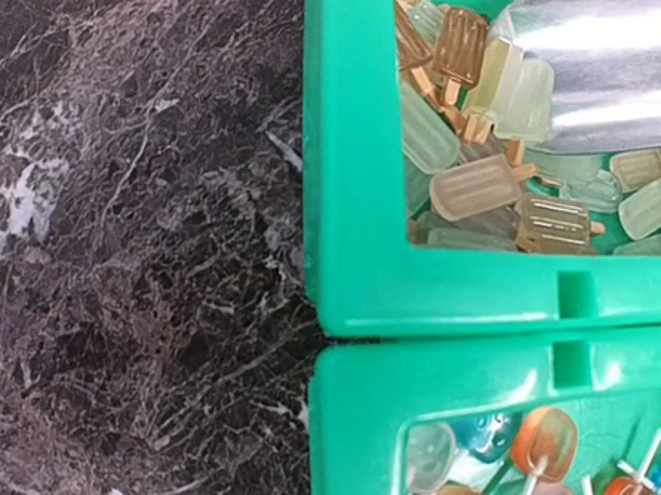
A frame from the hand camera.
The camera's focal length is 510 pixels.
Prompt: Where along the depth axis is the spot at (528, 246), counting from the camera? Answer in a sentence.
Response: I'd estimate 14.2 cm.

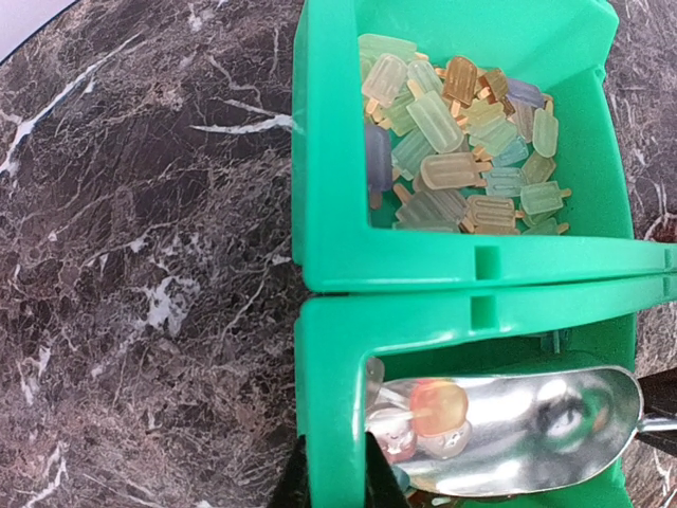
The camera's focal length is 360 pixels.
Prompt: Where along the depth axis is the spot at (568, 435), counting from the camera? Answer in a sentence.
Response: I'd estimate 10.7 cm.

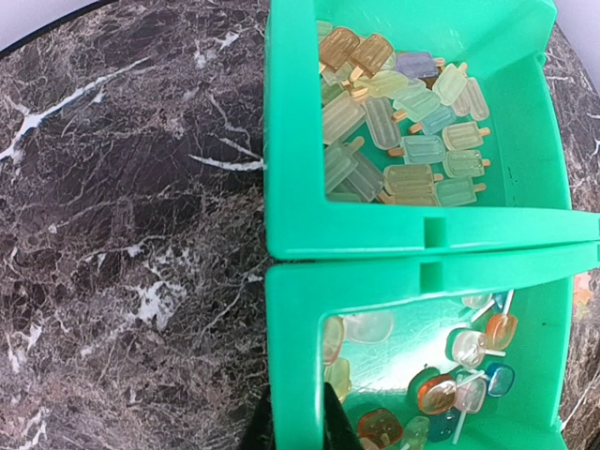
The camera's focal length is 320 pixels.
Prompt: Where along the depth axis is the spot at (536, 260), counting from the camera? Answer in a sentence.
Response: I'd estimate 7.6 cm.

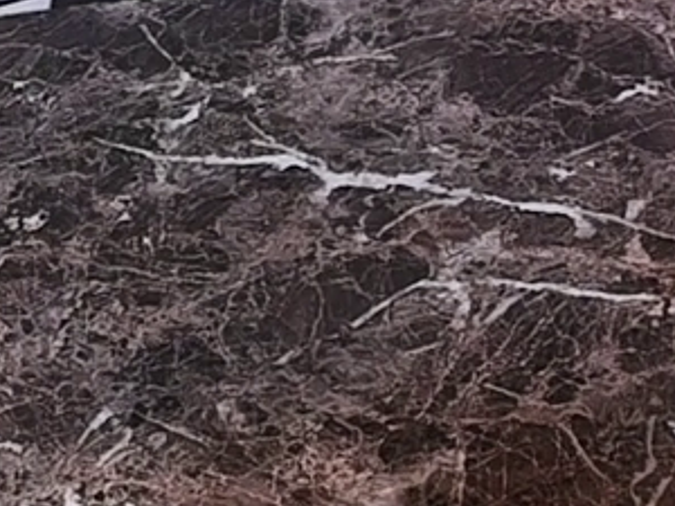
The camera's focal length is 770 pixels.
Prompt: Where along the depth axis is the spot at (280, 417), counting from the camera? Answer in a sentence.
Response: I'd estimate 34.8 cm.

